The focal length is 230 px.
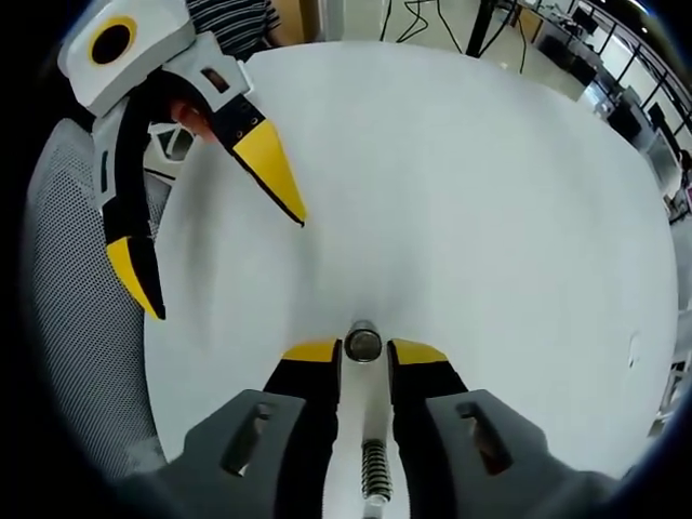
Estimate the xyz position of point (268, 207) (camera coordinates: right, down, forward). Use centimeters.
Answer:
(-6.5, -3.2, 16.0)

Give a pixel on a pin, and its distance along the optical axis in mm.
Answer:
(362, 344), 114 mm

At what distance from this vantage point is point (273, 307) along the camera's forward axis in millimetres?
136

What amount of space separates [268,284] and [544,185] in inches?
10.48

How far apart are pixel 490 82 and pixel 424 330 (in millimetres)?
337

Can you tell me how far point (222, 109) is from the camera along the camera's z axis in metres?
0.09

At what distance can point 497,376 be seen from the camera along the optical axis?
117mm

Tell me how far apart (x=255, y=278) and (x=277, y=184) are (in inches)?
2.73

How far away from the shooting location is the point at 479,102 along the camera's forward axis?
0.667ft

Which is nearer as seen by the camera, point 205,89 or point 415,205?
point 205,89

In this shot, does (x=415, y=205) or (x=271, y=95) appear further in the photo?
(x=271, y=95)

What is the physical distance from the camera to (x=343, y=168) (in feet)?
0.56

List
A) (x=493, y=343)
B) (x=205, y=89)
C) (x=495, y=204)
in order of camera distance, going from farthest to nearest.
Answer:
(x=495, y=204)
(x=493, y=343)
(x=205, y=89)

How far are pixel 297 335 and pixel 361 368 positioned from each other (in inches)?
1.71

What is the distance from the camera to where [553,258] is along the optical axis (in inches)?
5.70

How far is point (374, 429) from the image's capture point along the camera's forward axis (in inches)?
4.30

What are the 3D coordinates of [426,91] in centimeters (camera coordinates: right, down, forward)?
(8.0, -17.9, 20.6)

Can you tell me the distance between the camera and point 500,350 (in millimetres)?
123
